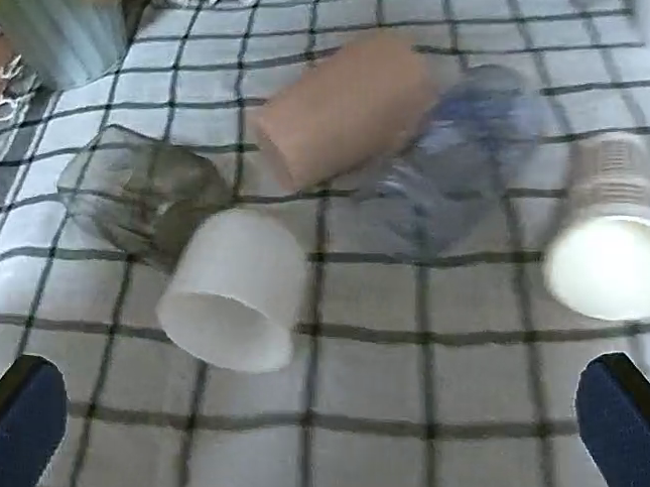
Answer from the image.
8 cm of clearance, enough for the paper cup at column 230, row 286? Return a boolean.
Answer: true
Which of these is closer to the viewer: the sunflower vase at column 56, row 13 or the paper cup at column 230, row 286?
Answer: the paper cup
